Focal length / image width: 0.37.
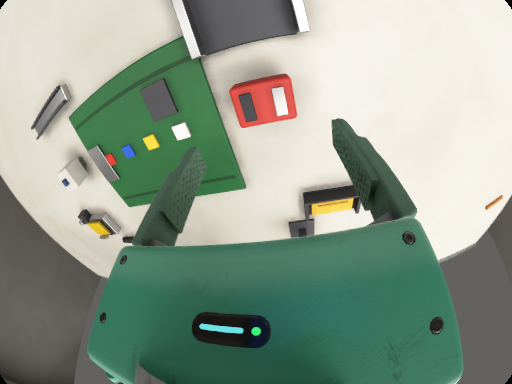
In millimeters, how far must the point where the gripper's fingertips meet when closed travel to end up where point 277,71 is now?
112

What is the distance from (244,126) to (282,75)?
67 mm

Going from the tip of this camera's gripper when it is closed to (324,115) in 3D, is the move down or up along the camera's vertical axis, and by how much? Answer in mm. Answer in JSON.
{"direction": "up", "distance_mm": 61}

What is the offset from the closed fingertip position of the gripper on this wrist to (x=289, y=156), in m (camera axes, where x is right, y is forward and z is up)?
(0.042, 0.125, 0.014)

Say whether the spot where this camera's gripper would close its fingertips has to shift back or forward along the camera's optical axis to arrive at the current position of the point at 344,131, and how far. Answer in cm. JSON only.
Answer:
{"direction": "back", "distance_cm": 3.4}

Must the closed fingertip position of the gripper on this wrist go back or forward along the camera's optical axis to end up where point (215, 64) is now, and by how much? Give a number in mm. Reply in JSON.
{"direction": "forward", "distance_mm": 41}

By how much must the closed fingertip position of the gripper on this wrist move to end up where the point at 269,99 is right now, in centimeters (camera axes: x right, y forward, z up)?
(0.7, 2.9, 5.3)

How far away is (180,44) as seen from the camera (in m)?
0.156

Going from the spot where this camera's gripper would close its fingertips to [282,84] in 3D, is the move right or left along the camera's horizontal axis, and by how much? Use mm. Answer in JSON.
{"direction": "right", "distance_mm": 19}

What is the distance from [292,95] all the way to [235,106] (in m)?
0.058

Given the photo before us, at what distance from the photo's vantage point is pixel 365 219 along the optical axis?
0.357 m

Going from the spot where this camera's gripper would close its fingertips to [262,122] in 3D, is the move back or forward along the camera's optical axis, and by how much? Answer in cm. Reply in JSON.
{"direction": "forward", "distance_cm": 4.6}

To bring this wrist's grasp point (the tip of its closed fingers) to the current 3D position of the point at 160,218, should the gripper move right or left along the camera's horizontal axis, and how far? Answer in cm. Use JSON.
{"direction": "left", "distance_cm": 6.0}

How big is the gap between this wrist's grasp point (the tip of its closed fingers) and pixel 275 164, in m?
0.138

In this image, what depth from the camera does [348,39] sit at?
0.148 meters

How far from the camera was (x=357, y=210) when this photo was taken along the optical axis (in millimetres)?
312

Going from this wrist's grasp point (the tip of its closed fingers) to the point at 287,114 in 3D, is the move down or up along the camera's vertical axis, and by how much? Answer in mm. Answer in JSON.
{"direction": "up", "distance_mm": 40}

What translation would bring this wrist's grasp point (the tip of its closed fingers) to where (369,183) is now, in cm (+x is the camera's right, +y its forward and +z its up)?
(4.6, -6.5, -3.3)

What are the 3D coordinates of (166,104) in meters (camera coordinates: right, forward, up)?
(-0.113, 0.204, 0.110)

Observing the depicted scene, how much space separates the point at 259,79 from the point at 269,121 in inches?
1.82
